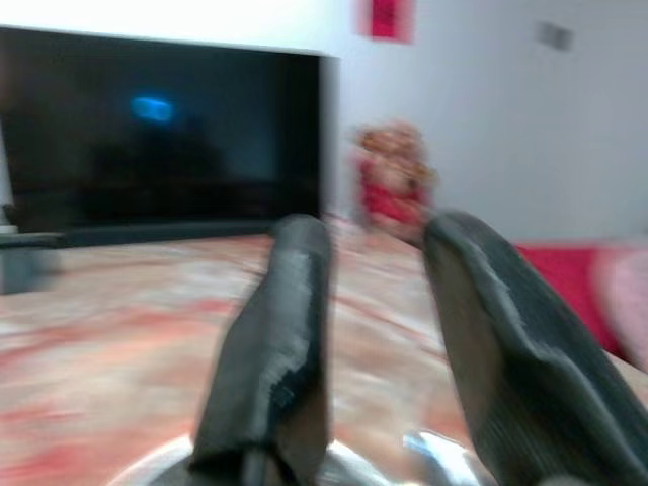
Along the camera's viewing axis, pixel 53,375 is 17 in out.
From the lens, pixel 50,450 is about 13 in away.
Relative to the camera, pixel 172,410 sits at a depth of 14 in.
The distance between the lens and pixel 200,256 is 35 in.
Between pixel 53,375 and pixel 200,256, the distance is 18 in.
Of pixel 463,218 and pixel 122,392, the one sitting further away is pixel 122,392.
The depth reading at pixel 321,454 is 3 in.
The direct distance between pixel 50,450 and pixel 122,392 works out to 3 in.
